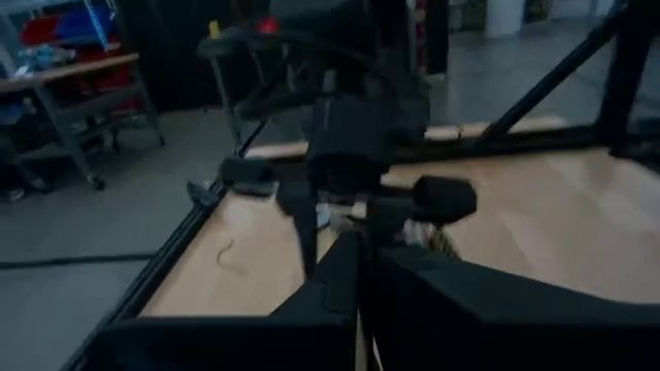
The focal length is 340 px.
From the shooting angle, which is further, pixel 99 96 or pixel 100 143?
pixel 100 143

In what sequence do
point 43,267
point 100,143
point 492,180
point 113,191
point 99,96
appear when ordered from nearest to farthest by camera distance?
point 492,180, point 43,267, point 113,191, point 99,96, point 100,143

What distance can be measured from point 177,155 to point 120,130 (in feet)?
5.28

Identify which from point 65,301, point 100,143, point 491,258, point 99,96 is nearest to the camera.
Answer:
point 491,258

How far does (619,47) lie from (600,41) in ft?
0.11

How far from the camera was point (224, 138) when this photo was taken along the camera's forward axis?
3.60 metres

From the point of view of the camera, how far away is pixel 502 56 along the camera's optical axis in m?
4.09

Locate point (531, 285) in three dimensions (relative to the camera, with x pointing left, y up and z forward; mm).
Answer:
(-32, -16, 53)

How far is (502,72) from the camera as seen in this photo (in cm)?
353.6

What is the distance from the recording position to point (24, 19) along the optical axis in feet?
12.49

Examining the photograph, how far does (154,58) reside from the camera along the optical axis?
14.150 feet

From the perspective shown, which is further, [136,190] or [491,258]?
[136,190]

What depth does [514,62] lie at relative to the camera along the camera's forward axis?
3.78m

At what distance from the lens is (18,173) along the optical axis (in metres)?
3.02

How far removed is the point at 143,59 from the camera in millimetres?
4330

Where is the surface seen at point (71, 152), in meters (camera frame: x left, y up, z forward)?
(2.254, 0.316, 2.859)

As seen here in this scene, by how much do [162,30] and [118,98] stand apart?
1.34 meters

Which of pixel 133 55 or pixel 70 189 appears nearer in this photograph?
pixel 70 189

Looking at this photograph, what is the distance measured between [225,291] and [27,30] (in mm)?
5100

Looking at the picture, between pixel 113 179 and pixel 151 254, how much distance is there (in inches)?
61.16

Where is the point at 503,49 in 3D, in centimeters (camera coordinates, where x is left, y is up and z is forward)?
(-223.5, 180.6, 431.5)

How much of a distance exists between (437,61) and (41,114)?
4026 mm

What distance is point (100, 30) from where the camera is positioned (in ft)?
12.95
